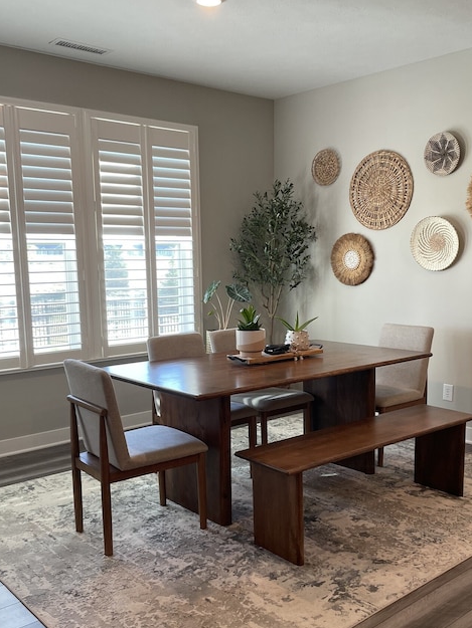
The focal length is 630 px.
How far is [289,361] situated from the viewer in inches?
149

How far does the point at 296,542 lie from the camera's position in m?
2.73

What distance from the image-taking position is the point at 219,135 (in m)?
5.60

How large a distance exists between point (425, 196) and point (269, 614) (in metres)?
3.45

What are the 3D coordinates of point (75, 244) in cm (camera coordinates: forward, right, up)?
(471, -118, 51)

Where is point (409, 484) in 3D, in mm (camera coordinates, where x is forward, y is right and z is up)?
(3694, 1038, -1026)

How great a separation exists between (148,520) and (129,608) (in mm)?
859

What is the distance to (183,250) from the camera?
17.6 feet

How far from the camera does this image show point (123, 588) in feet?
8.52

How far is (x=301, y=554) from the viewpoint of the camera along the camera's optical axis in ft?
8.99

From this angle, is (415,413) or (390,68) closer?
(415,413)

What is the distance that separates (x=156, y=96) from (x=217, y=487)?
10.9 ft

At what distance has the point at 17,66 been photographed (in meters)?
4.44

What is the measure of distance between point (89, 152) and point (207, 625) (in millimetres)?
3555

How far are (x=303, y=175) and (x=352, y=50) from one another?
1406 millimetres

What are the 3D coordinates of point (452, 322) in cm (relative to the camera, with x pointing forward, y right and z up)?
(469, 162, -6)

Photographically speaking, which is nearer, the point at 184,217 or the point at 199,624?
the point at 199,624

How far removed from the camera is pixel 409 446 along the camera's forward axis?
447cm

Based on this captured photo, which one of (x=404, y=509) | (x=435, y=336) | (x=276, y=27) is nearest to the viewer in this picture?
(x=404, y=509)

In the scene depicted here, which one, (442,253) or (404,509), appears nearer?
(404,509)

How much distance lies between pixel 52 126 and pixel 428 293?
9.93 feet

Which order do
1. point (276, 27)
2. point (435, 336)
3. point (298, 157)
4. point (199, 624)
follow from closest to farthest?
point (199, 624), point (276, 27), point (435, 336), point (298, 157)

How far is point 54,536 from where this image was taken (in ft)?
10.2
